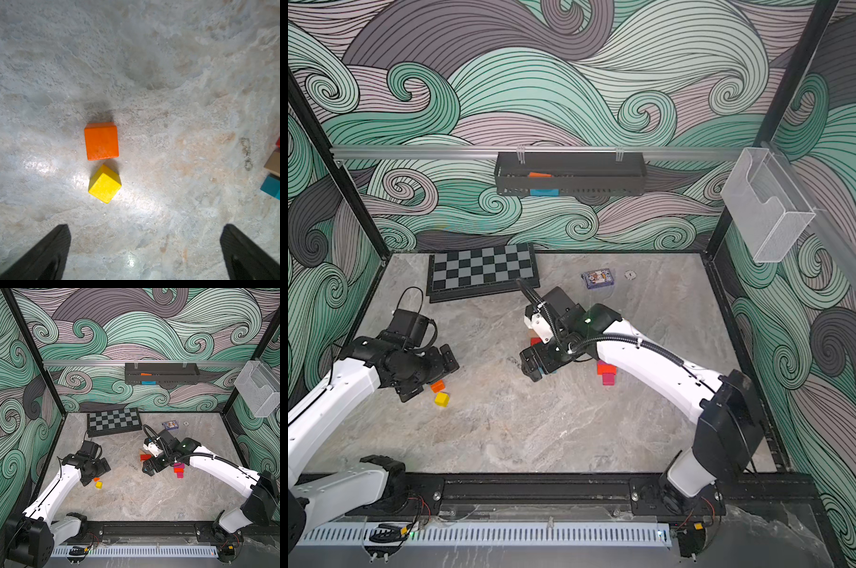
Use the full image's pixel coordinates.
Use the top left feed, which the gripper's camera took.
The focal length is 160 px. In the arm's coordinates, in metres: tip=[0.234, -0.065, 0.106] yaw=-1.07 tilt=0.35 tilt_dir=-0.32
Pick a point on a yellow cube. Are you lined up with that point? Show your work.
Yellow cube: at (104, 183)
Spot straight below the gripper: (122, 168)
Gap right in the image ≈ -0.022 m
Gap up in the image ≈ -0.004 m
Image right, in the arm's axes = (cos(yaw), sin(yaw)) = (cos(-1.07), sin(-1.07)) = (0.480, -0.877)
Image up, in the arm's axes = (-sin(yaw), cos(yaw)) = (0.877, 0.480)
Move = gap right · image right + gap up · image up = -0.022 · (0.480, -0.877) + (-0.004) · (0.877, 0.480) = (-0.014, 0.017) m
Goal = tip + move = (0.234, -0.065) + (-0.014, 0.017) = (0.220, -0.048) m
Length of the move = √((-0.014)² + 0.017²) = 0.022 m
Lined up (within 0.02 m)? 0.022 ≥ 0.02, so no
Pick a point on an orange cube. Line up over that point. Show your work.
Orange cube: at (101, 140)
Spot straight below the gripper: (122, 168)
Gap right in the image ≈ -0.022 m
Gap up in the image ≈ 0.039 m
Image right, in the arm's axes = (cos(yaw), sin(yaw)) = (cos(-1.07), sin(-1.07)) = (0.480, -0.877)
Image up, in the arm's axes = (-sin(yaw), cos(yaw)) = (0.877, 0.480)
Move = gap right · image right + gap up · image up = -0.022 · (0.480, -0.877) + 0.039 · (0.877, 0.480) = (0.024, 0.038) m
Goal = tip + move = (0.234, -0.065) + (0.024, 0.038) = (0.258, -0.027) m
Length of the move = √(0.024² + 0.038²) = 0.045 m
Lined up before moving (within 0.02 m)? 0.045 ≥ 0.02, so no
